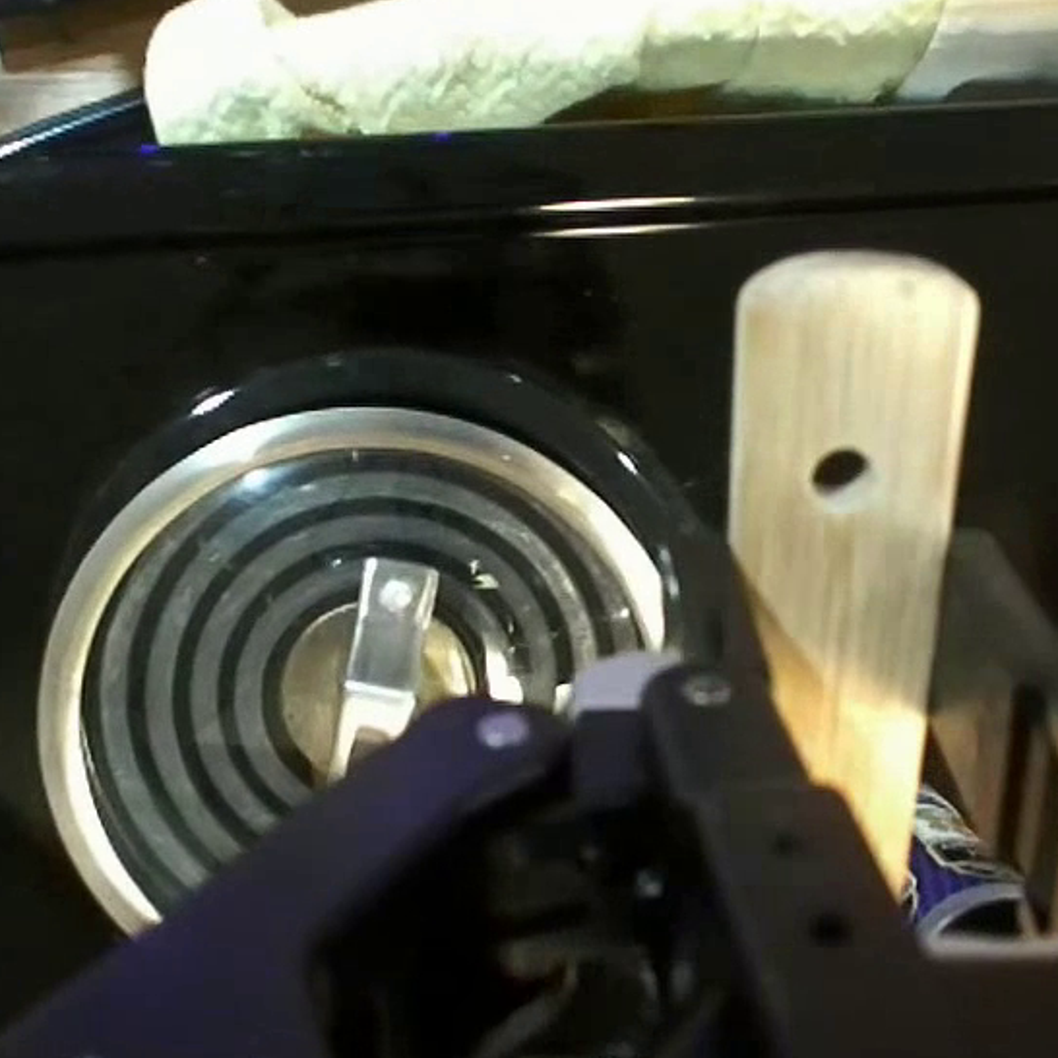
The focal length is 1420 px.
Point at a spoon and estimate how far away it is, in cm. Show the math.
Position in the image: (859, 400)
Opposite edges: (731, 548), (942, 575)
Span in the image = sqrt((942 - 731)^2 + (575 - 548)^2) = 213 px
Real span ≈ 2.5 cm
Depth = focal length * real span / span in the image = 1420 * 2.5 / 213 = 16.7 cm
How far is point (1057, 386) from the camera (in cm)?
41.5
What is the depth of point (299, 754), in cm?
38.7
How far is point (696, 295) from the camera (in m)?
0.396
